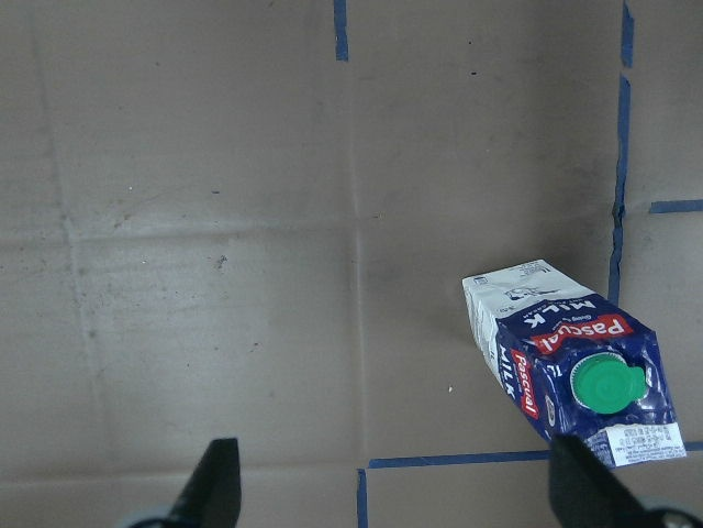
> lateral delta fingertips to the green cap
Tell me briefly.
From here, 0.125 m to the right.
> Suppose you drive the end effector forward by 0.19 m. Would you still come up short of the green cap? Return a boolean.
false
